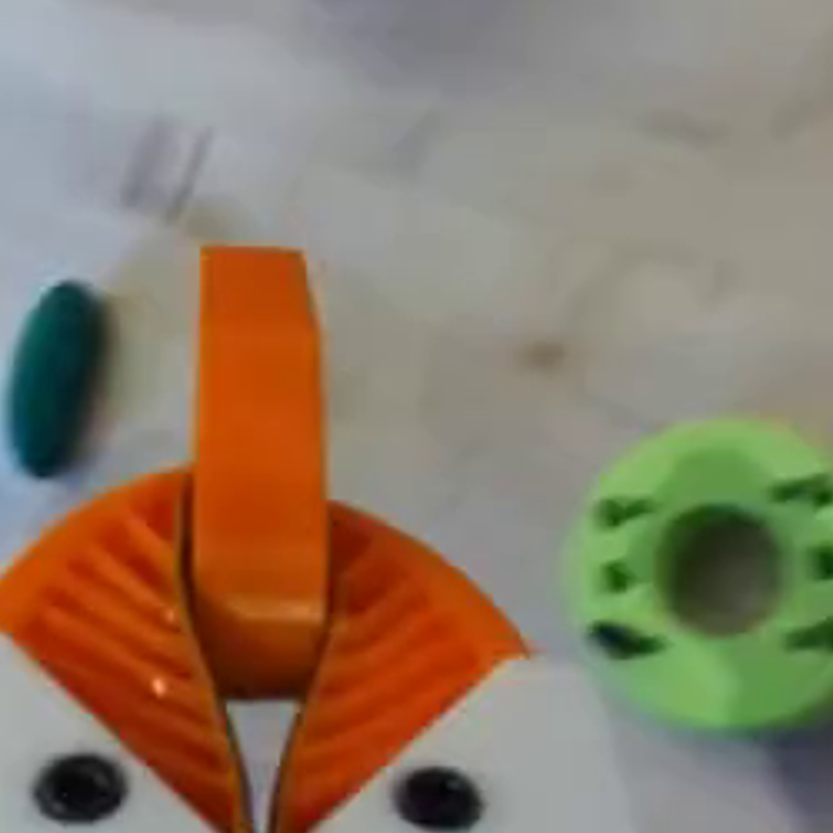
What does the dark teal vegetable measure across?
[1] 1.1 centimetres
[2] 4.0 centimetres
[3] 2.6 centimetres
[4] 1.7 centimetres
[2] 4.0 centimetres
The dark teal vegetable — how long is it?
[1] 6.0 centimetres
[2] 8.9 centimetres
[2] 8.9 centimetres
